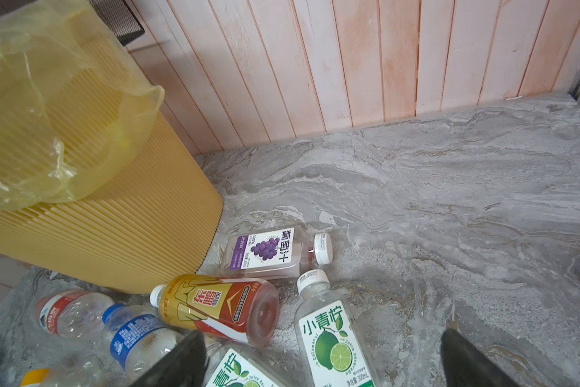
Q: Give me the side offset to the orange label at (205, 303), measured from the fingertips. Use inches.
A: It comes to 5.3 in left.
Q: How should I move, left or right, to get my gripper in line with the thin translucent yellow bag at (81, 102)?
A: I'd say left.
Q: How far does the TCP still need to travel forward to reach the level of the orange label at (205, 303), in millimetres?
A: Roughly 141 mm ahead of the tips.
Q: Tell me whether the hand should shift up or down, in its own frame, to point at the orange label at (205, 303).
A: You'd move down.
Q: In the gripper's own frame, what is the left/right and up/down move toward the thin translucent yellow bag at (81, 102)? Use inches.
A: Move 9.0 in left and 2.8 in up.
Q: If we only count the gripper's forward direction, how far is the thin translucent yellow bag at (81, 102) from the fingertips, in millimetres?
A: 187 mm along the approach axis.
